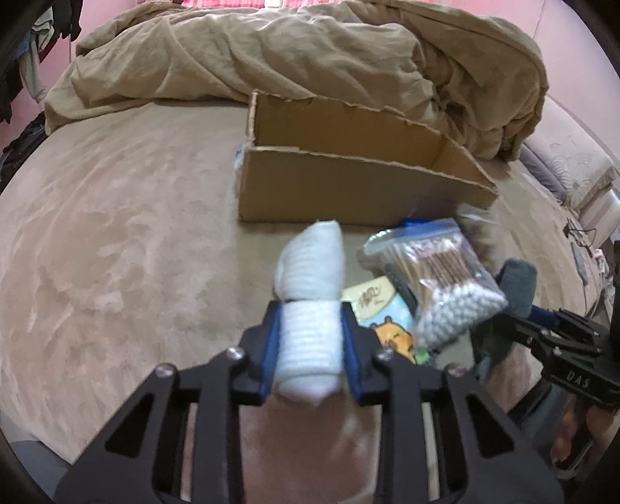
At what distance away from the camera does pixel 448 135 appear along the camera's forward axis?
40.2 centimetres

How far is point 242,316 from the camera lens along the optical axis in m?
0.137

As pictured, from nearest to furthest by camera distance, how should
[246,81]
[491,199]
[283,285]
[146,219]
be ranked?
[283,285] < [146,219] < [491,199] < [246,81]

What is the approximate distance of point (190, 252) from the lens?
153 mm

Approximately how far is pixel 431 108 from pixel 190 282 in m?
0.479

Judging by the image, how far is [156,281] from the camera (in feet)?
0.444

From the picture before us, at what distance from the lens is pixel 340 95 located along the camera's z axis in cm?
31.2

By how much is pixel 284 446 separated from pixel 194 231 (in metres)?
0.158

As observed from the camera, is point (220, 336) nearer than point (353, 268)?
Yes

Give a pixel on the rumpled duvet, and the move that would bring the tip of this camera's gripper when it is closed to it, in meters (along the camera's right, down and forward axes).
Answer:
[310, 62], offset (0.003, -0.317, 0.145)

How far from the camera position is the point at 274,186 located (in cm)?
15.0

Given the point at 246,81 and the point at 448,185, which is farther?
the point at 246,81

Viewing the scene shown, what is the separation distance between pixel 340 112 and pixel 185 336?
0.247 metres

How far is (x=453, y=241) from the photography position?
0.145 metres

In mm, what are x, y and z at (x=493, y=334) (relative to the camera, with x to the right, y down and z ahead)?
(151, 69, 142)

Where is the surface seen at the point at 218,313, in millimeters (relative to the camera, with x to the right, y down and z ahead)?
(-55, 38, 135)

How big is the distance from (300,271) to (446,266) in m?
0.090

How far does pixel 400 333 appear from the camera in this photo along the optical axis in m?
0.123
